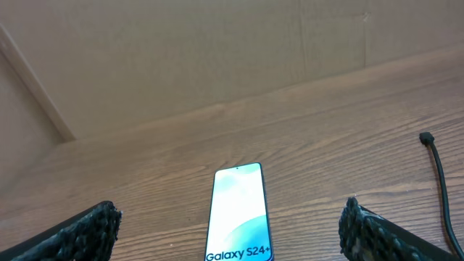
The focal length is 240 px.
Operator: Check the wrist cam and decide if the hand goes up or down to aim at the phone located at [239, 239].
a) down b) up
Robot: a) down
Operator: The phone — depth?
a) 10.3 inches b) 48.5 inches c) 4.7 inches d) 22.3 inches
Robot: a) 10.3 inches
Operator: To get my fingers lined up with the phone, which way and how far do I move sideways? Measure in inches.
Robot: Right: 0.3 inches.
